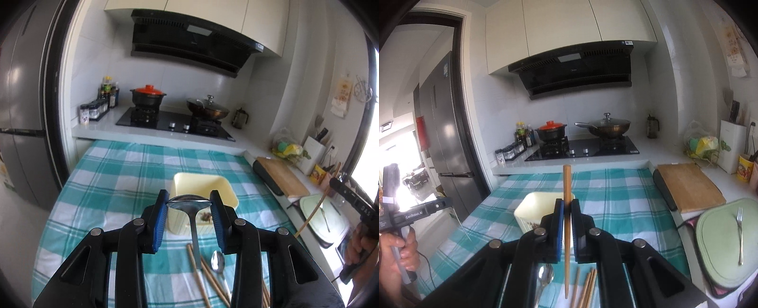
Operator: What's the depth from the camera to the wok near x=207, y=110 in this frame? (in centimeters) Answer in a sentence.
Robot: In this image, the depth of the wok near x=207, y=110 is roughly 87 cm.
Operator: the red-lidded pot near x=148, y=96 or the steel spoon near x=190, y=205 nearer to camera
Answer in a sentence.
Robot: Of the two, the red-lidded pot near x=148, y=96 and the steel spoon near x=190, y=205, the one nearest the camera is the steel spoon.
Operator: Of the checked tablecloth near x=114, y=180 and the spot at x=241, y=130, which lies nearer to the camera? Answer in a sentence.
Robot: Looking at the checked tablecloth near x=114, y=180 and the spot at x=241, y=130, what sits nearer the lens is the checked tablecloth near x=114, y=180.
